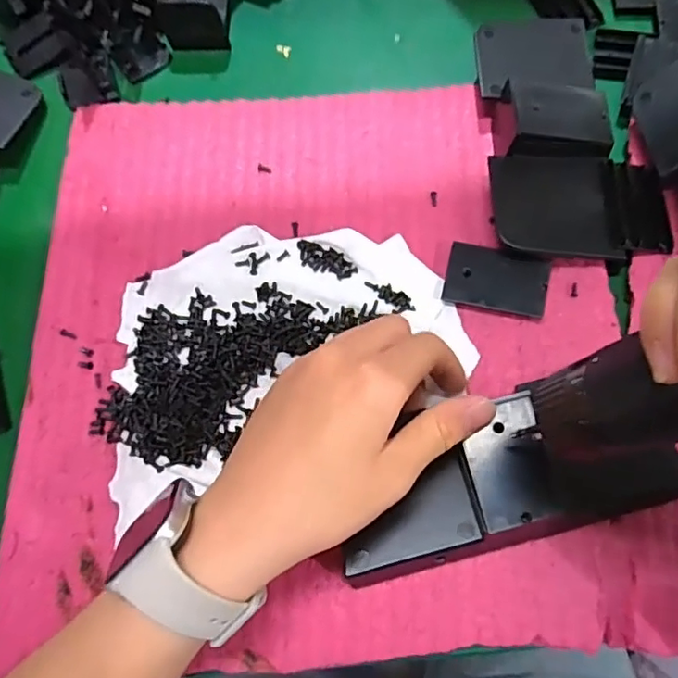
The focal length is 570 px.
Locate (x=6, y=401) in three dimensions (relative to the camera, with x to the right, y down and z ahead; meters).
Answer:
(-0.179, 0.037, 0.336)

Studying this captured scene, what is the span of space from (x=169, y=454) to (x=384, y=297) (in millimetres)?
139

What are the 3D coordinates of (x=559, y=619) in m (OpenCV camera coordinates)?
(0.104, 0.132, 0.246)

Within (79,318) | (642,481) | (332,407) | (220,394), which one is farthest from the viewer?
(79,318)

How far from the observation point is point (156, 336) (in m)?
0.325

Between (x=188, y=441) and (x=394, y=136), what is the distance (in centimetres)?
21.6

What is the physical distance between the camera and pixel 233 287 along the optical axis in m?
0.331

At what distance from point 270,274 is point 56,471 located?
0.496ft

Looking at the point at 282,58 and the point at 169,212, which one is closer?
the point at 169,212

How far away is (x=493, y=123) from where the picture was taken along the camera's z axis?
13.86 inches

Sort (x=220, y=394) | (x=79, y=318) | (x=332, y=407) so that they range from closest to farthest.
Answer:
(x=332, y=407)
(x=220, y=394)
(x=79, y=318)

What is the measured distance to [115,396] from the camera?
31.6 cm

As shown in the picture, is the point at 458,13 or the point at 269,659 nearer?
the point at 269,659

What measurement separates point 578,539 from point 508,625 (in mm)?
54

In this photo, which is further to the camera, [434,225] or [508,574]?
[434,225]

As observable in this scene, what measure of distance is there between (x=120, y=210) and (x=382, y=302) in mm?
168

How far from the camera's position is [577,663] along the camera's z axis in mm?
418

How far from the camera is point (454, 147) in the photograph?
352 mm

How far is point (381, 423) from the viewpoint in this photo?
0.734 feet

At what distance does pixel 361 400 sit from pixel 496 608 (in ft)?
0.414

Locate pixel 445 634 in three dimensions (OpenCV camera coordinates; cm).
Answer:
(5.0, 14.0, 25.2)

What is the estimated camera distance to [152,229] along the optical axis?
14.08 inches

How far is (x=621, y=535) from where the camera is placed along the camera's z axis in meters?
0.255
